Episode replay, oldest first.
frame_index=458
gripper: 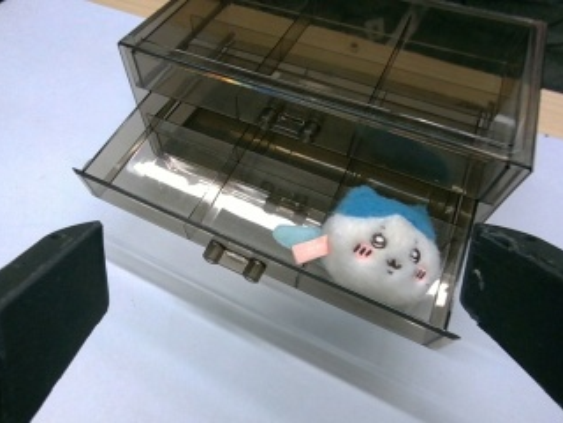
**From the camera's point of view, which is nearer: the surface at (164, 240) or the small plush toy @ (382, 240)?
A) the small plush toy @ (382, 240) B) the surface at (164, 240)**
A

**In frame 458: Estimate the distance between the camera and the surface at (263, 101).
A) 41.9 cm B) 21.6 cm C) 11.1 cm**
B

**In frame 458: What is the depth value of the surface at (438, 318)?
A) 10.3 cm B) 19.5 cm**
B

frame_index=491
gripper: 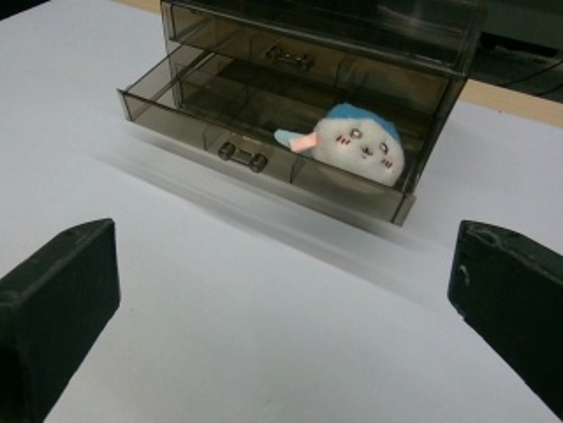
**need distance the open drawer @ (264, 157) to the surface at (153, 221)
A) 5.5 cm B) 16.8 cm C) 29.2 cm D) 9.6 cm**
D

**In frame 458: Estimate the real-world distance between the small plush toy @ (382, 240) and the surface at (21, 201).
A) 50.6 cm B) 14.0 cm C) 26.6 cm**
C

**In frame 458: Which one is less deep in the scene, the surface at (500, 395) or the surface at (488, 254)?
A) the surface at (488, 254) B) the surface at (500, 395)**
A

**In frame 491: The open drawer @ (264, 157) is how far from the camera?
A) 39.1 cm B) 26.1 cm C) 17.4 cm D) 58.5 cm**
B

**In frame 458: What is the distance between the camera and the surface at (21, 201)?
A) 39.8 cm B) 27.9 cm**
B

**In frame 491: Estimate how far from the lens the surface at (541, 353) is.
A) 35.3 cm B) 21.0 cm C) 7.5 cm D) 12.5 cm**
C

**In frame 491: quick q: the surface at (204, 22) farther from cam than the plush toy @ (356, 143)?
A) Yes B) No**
A

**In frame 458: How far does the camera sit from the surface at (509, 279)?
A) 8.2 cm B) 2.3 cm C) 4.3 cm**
A

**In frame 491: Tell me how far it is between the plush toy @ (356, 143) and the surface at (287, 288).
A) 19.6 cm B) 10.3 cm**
B

